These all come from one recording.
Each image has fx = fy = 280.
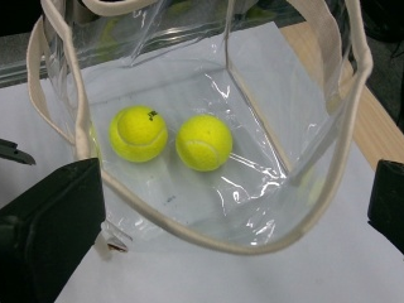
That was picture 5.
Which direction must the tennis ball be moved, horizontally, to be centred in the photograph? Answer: right
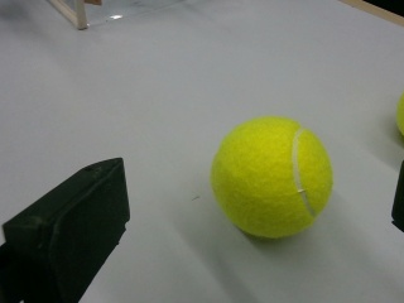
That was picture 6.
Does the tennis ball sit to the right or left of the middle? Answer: right
